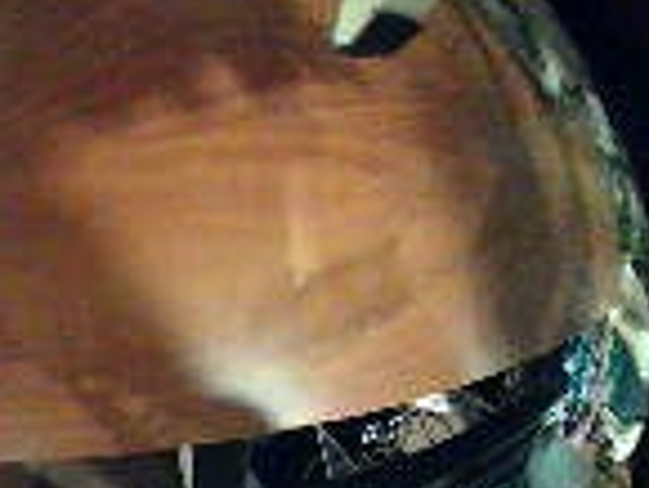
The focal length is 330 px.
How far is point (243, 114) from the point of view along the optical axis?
12.9 cm

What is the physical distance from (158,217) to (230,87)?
0.06 meters

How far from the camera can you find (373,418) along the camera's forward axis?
1.025ft

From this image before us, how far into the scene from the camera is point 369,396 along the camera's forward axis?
165mm

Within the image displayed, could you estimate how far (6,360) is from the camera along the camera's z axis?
0.252 ft

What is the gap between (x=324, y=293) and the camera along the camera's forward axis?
0.15 metres

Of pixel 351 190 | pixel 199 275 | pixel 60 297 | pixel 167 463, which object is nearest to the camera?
pixel 60 297

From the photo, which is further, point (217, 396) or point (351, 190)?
point (351, 190)

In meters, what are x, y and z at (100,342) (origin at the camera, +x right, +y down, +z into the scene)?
(-0.074, 0.033, 0.098)

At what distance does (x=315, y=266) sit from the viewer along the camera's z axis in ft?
0.47

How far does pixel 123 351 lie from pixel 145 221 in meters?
0.05

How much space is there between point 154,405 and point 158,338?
0.092 ft

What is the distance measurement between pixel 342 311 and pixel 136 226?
3.50 inches

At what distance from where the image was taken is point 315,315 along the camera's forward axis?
14.5 centimetres

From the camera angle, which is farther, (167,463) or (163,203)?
(167,463)

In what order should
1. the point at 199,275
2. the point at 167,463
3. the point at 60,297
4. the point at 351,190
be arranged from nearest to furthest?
1. the point at 60,297
2. the point at 199,275
3. the point at 351,190
4. the point at 167,463

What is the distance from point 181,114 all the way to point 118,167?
3.0 cm

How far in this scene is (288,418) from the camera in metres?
0.14

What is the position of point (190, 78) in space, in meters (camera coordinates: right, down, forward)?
(-0.039, -0.061, 0.119)

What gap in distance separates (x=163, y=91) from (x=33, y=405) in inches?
5.09

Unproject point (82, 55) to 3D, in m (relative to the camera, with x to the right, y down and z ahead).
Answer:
(-0.069, -0.074, 0.099)

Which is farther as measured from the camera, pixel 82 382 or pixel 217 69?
pixel 217 69

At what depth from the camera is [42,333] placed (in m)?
0.09
